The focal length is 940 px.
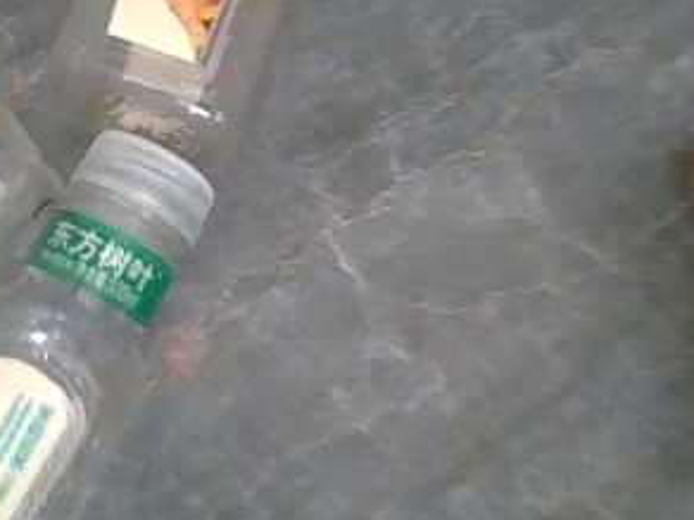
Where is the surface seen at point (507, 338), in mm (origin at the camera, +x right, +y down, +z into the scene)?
(53, 27, 321)

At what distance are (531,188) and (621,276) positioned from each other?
0.141 ft

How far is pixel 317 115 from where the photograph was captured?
0.324 meters

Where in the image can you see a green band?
[103, 262]

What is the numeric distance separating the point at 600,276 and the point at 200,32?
6.34 inches

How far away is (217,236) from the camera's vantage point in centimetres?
30.8

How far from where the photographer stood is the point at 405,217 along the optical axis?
0.323m

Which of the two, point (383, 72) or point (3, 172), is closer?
point (3, 172)

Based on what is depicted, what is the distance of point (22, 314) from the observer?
0.785 ft

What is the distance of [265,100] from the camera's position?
322 millimetres

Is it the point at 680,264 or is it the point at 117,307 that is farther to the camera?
the point at 680,264

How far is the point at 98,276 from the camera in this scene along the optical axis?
0.819ft

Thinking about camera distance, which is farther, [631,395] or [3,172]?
[631,395]

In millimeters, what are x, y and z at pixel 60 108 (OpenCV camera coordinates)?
(-89, -47, 288)

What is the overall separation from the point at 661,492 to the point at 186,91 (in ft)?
0.669

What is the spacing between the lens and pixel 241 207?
1.023 ft

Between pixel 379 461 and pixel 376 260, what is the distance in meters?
0.067

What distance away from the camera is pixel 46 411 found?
23.0 centimetres
